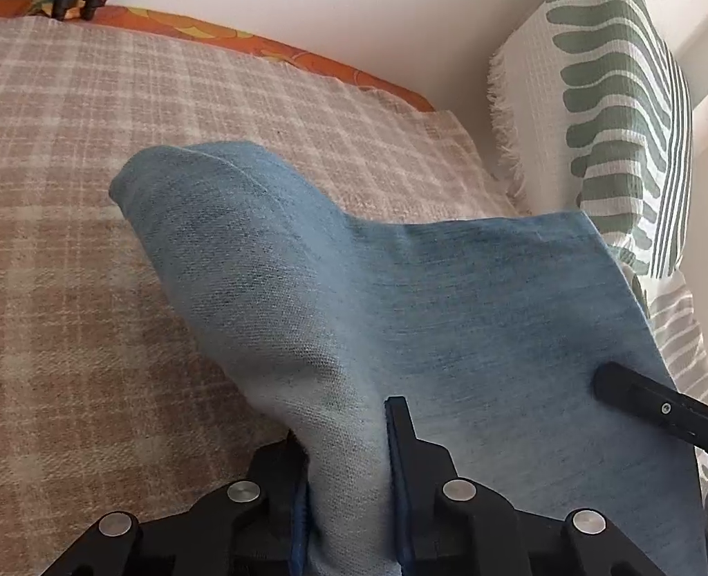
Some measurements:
[request] I'd like the distance from the camera to the spot at pixel column 142, row 363.
[reply] 154 mm
[request] Work out how far the spot at pixel column 567, row 424 is from the camera's viewpoint.
[reply] 171 mm
[request] Find the difference in distance from the camera, the spot at pixel column 668, row 350 versus the spot at pixel column 155, row 163.
[reply] 592 mm
[request] Say the depth of the spot at pixel column 550, row 205.
[reply] 512 mm
